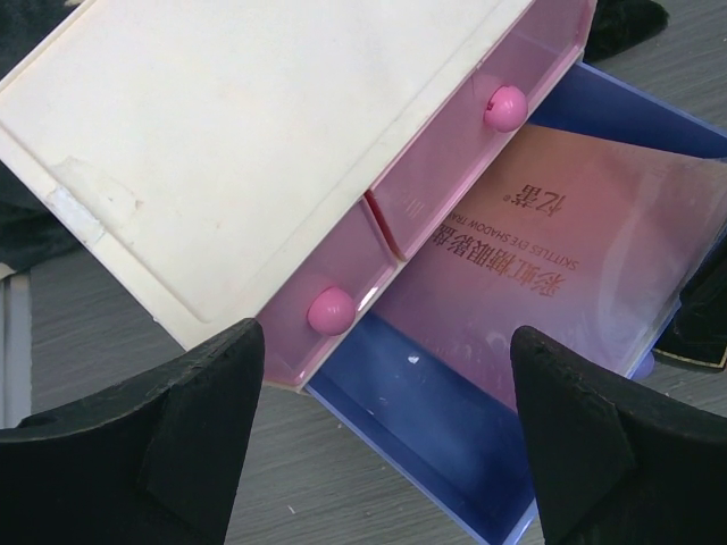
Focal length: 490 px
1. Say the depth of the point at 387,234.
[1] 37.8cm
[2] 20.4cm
2
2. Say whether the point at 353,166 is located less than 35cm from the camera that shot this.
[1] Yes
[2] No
1
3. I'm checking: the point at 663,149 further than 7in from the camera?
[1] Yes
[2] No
1
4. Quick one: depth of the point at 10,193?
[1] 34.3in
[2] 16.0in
2
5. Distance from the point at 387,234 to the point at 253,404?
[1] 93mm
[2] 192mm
1
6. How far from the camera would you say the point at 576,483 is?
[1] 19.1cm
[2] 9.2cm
2
